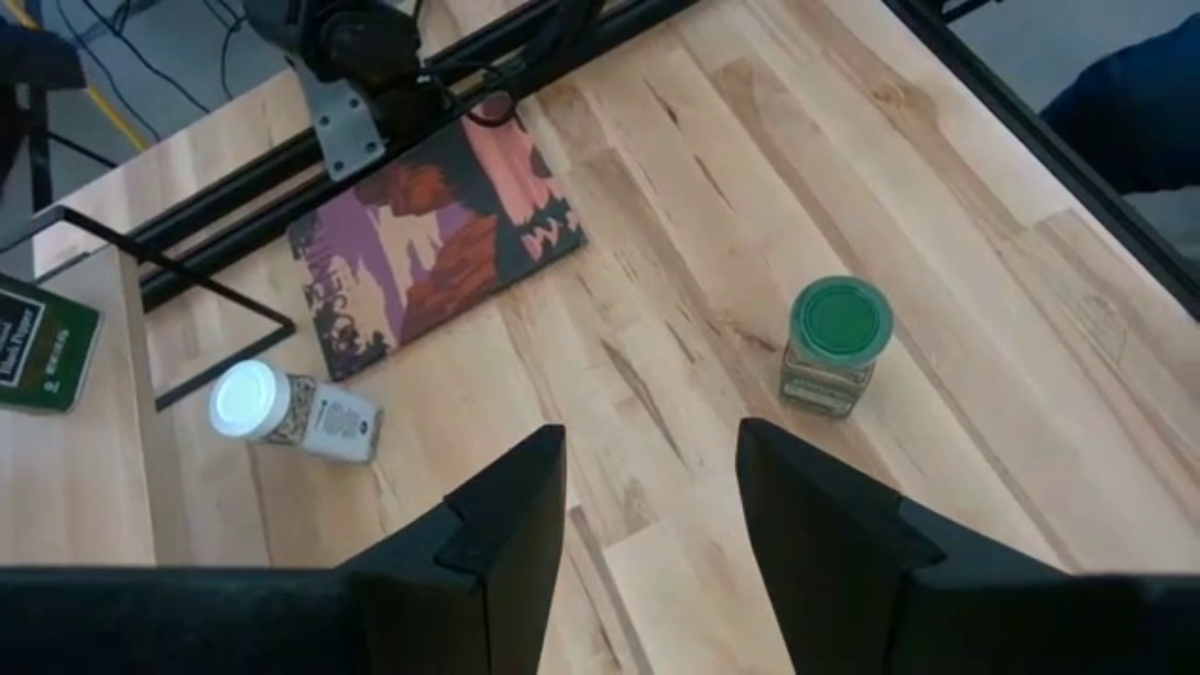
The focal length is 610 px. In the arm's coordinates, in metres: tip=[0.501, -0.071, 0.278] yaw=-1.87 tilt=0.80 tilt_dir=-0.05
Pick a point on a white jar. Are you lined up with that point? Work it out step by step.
White jar: pixel (291, 407)
Spot straight below the gripper: (741, 562)
Gap right in the image ≈ -0.242 m
Gap up in the image ≈ 0.081 m
Image right, in the arm's axes = (cos(yaw), sin(yaw)) = (cos(-1.87), sin(-1.87)) = (-0.295, -0.956)
Image up, in the arm's axes = (-sin(yaw), cos(yaw)) = (0.956, -0.295)
Move = gap right * image right + gap up * image up = -0.242 * (-0.295, -0.956) + 0.081 * (0.956, -0.295) = (0.149, 0.207) m
New position = tip + move = (0.501, -0.071) + (0.149, 0.207) = (0.650, 0.136) m
Length of the move = sqrt(0.149^2 + 0.207^2) = 0.255 m
Lined up (within 0.02 m)? 0.255 >= 0.02, so no
